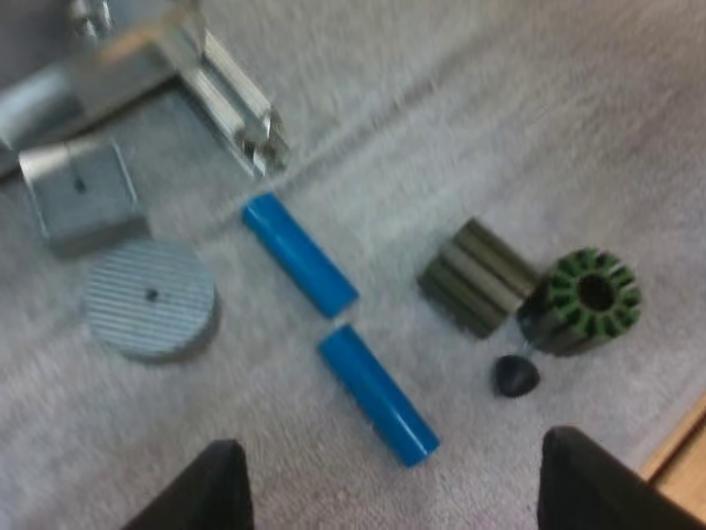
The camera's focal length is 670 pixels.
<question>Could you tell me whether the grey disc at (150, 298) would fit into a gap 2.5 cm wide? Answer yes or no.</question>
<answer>No</answer>
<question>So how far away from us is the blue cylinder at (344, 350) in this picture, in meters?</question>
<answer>About 0.283 m</answer>
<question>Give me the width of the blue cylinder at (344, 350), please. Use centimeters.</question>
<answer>About 1.7 cm</answer>
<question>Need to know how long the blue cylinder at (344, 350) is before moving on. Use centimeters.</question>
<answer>About 6.4 cm</answer>
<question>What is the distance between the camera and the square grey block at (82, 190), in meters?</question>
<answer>About 0.277 m</answer>
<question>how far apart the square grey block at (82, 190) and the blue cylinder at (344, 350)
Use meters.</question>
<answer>About 0.126 m</answer>
